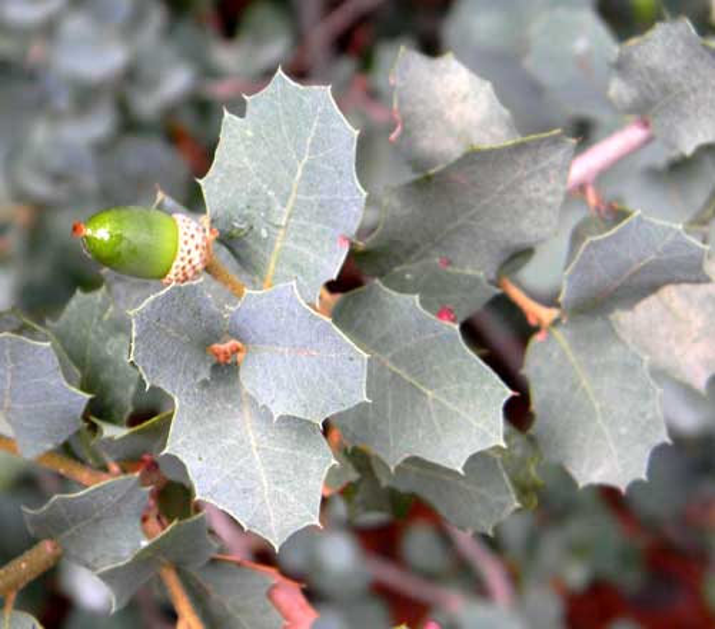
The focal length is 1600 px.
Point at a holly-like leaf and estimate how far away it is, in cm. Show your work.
Pixel: (286, 187)
Edges: (280, 73), (309, 302)
Size in the image = sqrt((309 - 280)**2 + (302 - 73)**2) = 231 px
Physical size ~ 2.8 cm
Distance from the camera = focal length * physical size / size in the image = 1600 * 2.8 / 231 = 19.4 cm
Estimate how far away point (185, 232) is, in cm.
18.8
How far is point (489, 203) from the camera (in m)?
0.216
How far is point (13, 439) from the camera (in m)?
0.206
